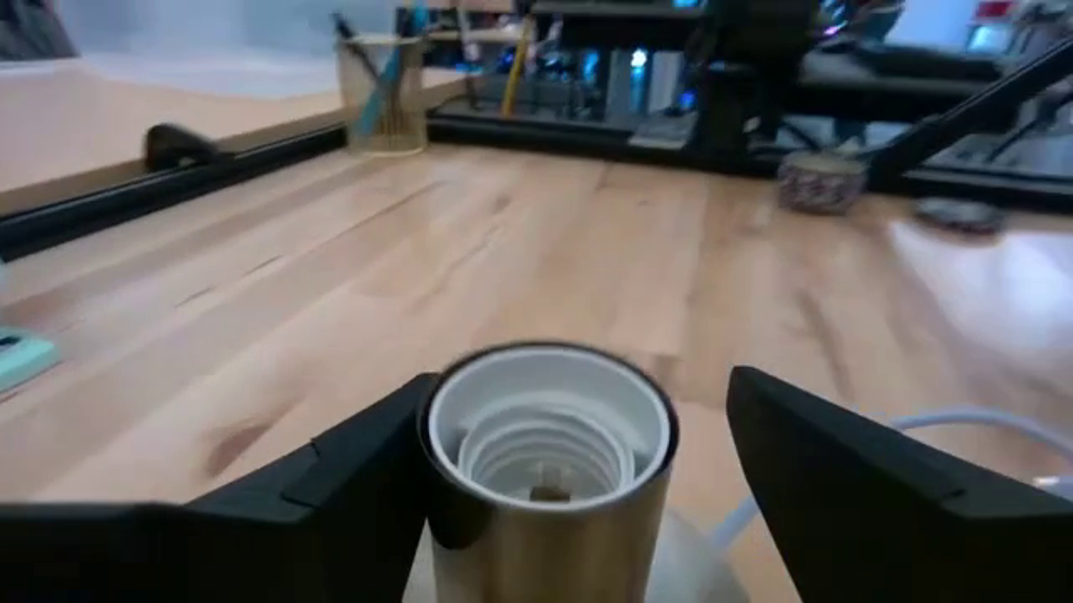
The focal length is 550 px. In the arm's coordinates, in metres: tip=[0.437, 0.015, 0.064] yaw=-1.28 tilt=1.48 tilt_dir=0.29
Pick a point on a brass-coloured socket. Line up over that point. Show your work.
Brass-coloured socket: at (545, 461)
Where the gripper would land: (591, 401)
Error right in the image ~ -0.009 m
Error up in the image ~ -0.014 m
Image right, in the arm's axes = (cos(yaw), sin(yaw)) = (cos(-1.28), sin(-1.28)) = (0.287, -0.958)
Image up, in the arm's axes = (-sin(yaw), cos(yaw)) = (0.958, 0.287)
Move = error right * image right + error up * image up = -0.009 * (0.287, -0.958) + (-0.014) * (0.958, 0.287) = (-0.016, 0.005) m
Target = tip + move = (0.437, 0.015) + (-0.016, 0.005) = (0.421, 0.020) m
Length of the move = sqrt((-0.016)**2 + 0.005**2) = 0.017 m
Lined up before the move (within 0.02 m)? 0.017 < 0.02, so yes
